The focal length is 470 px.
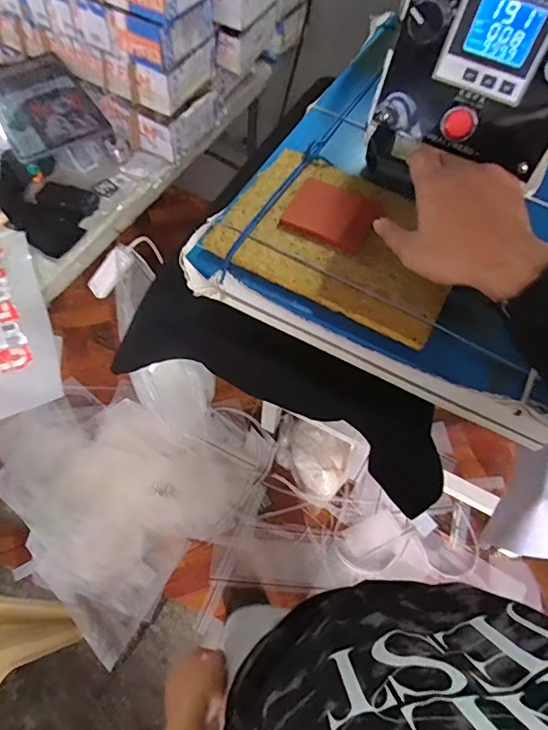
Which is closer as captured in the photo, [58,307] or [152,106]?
[152,106]

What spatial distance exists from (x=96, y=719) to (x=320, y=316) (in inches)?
48.83

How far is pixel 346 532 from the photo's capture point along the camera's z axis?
1.365m

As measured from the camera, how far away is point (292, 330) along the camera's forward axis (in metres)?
0.511

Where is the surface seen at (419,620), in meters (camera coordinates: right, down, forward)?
(0.112, 0.198, 0.366)

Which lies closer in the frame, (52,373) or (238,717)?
(238,717)

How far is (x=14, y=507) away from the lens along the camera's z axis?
4.206ft

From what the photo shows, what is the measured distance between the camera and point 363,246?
0.508 m

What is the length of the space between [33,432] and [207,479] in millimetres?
566

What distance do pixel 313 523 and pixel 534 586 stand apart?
0.637 m

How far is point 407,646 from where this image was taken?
0.313 meters

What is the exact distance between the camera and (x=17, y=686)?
1172 mm

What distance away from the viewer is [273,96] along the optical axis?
1.307m

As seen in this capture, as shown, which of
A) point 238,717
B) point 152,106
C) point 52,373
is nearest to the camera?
point 238,717

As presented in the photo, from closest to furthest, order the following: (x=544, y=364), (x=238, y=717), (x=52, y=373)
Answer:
(x=544, y=364), (x=238, y=717), (x=52, y=373)

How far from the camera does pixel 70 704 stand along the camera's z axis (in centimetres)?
116.8

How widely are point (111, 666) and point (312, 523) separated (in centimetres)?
62.4

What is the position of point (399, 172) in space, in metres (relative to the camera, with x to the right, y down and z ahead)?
(0.110, -0.169, 0.417)

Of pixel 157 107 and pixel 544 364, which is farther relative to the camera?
pixel 157 107

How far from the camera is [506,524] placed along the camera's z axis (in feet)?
1.839

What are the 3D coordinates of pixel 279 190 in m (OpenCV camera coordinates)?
(0.006, -0.200, 0.546)

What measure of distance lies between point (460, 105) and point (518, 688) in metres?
0.420

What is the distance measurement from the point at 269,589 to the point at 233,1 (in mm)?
1330
